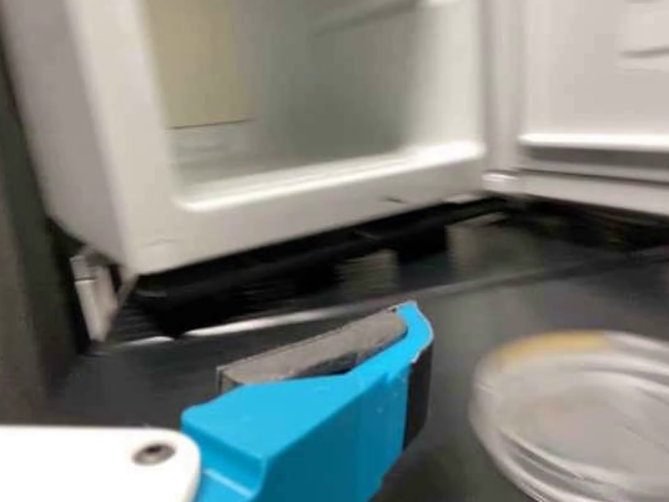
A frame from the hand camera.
Input: Which is further off, the spot at (x=220, y=144) or the spot at (x=579, y=140)?
Output: the spot at (x=220, y=144)
Input: Now find how far the spot at (x=579, y=140) is from the spot at (x=365, y=16). (in inches)
Output: 11.1 in
Input: Could you check if the spot at (x=600, y=221) is closer to the camera than 10 in? (Y/N)
Output: N
Input: Now find how far the spot at (x=612, y=446) is from the spot at (x=220, y=144). (in inches)
Output: 21.4 in
Input: At what distance from the camera does the spot at (x=365, y=16) appear in inches?
Output: 23.2 in
Input: the depth at the spot at (x=301, y=85) in inches?
Output: 27.0 in
